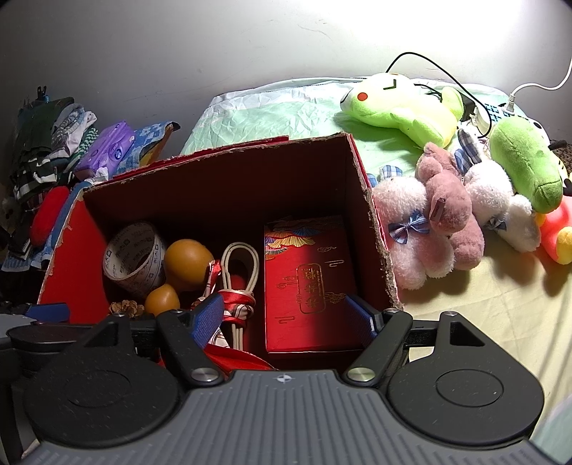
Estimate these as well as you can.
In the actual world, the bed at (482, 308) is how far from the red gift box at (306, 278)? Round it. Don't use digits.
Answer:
twenty centimetres
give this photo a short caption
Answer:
open red box beside a pile of plush toys
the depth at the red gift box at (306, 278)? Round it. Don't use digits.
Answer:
twenty-three centimetres
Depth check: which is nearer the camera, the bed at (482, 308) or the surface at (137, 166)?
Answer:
the bed at (482, 308)
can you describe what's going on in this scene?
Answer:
a black gripper is in front of an open red box with a dark inside, which holds a few round orange things, a bundled cable and a smaller red box. soft toys in pink, white and green are piled to the right on a pale cover. on the left there's a heap of folded fabric and bags against a grey wall.
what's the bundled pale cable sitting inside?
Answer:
the big open red box
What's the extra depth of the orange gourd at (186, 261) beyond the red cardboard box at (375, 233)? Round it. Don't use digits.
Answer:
ten centimetres
